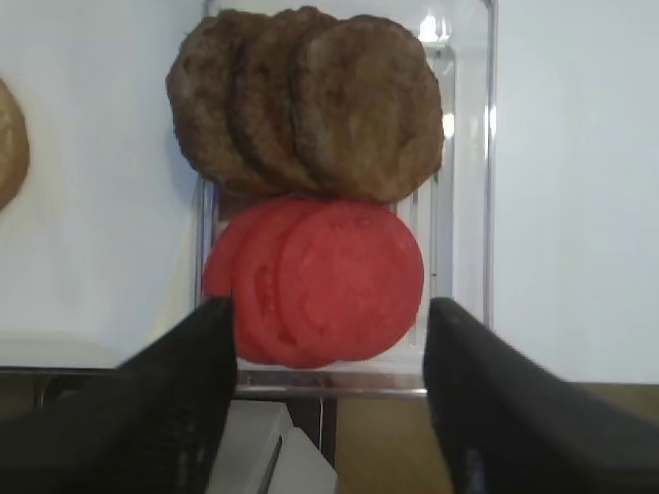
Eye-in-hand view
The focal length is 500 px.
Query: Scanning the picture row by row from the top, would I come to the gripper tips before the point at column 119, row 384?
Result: Yes
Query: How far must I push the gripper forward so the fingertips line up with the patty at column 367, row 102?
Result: 12.7 centimeters
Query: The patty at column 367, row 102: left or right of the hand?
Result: Right
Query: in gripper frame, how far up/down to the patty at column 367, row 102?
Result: Up 3.9 centimeters
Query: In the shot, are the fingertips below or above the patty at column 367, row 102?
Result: Below
